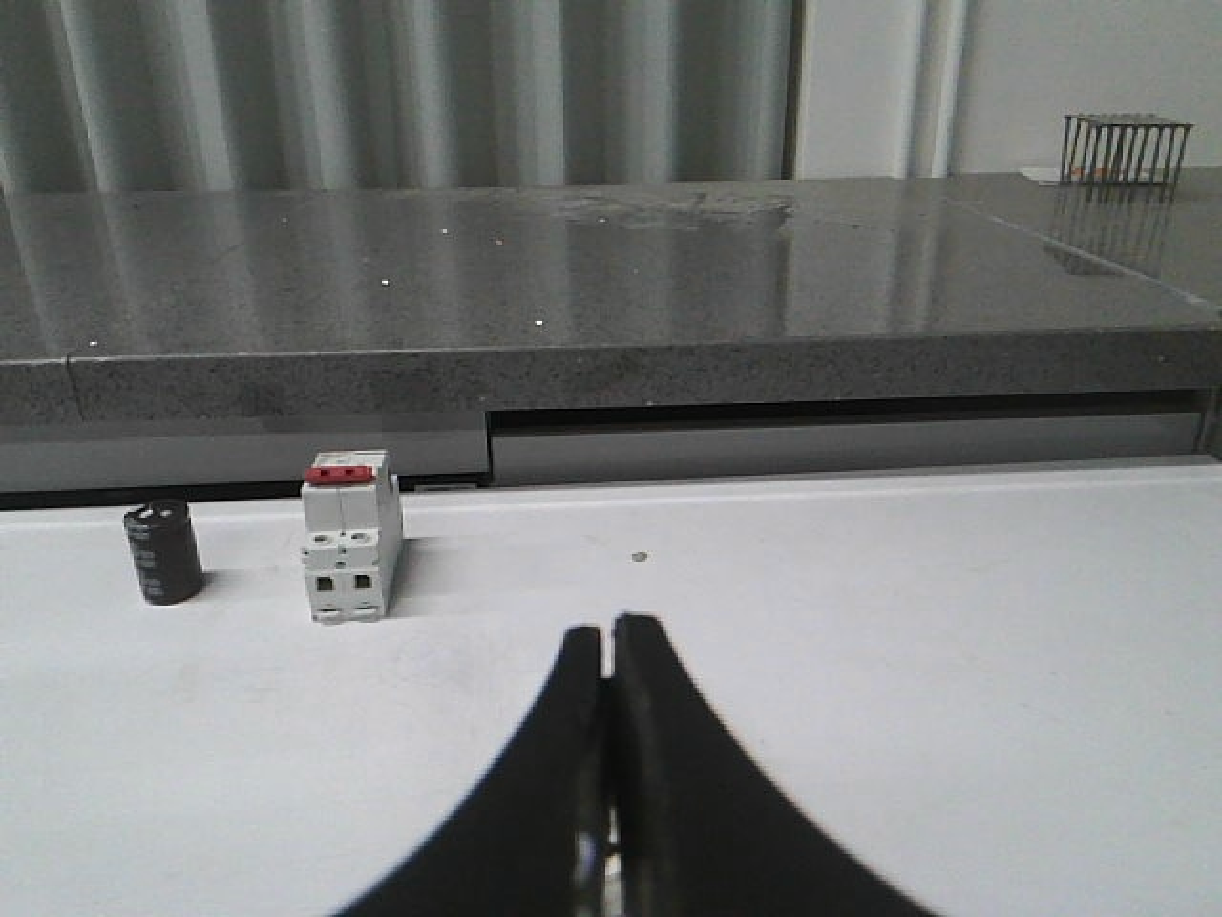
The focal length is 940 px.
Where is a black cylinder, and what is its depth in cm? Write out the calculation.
Location: (159, 530)
Edge pixels: (152, 501), (177, 601)
Apparent size = sqrt((177 - 152)^2 + (601 - 501)^2) = 103 px
Physical size: about 5.2 cm
Distance from the camera = focal length * physical size / apparent size = 940 * 5.2 / 103 = 47.5 cm
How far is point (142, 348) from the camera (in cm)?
54.8
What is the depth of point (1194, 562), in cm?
50.8
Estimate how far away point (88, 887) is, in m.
0.323
